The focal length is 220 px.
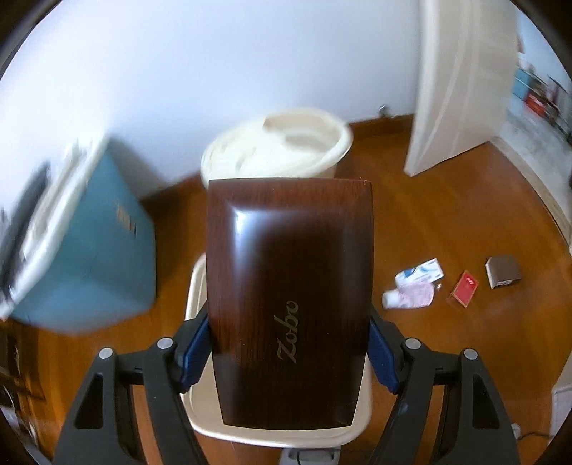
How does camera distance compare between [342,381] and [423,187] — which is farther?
[423,187]

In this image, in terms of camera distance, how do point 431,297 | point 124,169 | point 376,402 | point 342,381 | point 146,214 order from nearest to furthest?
point 342,381 → point 376,402 → point 431,297 → point 124,169 → point 146,214

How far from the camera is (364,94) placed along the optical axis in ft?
2.02

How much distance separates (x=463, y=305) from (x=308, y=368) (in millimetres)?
525

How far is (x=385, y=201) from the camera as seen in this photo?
0.59 m

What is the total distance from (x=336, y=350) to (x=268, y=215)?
68mm

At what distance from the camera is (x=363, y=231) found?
0.300ft

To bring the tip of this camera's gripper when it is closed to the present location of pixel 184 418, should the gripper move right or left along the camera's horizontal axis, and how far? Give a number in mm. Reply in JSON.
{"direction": "left", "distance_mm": 30}

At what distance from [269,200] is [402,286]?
1.505 ft

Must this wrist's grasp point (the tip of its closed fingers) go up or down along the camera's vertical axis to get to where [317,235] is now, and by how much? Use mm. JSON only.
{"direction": "up", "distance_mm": 38}

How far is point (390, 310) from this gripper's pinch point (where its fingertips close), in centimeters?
40.2

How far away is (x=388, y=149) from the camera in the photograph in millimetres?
721

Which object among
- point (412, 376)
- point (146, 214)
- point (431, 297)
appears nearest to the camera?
point (412, 376)

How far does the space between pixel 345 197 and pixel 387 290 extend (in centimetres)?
44.5

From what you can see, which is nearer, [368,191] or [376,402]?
[368,191]

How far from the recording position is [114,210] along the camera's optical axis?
43.6 cm

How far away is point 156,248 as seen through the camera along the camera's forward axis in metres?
0.64

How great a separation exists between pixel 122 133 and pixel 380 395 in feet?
3.13

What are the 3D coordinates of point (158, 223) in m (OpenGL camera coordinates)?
(-0.463, 0.071, -0.697)

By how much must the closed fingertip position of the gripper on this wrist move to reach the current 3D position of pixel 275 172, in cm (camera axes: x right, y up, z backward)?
(-2.1, 17.8, -29.9)

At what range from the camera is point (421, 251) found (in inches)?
19.48

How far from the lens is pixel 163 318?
509 mm

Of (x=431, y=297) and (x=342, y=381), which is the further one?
(x=431, y=297)

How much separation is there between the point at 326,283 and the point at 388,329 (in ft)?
0.12

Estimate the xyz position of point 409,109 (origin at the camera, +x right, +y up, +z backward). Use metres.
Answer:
(0.525, 0.570, -0.698)

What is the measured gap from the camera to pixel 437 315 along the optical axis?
0.41m

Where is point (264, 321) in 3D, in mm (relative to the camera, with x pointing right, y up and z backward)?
(-10, -34, -90)
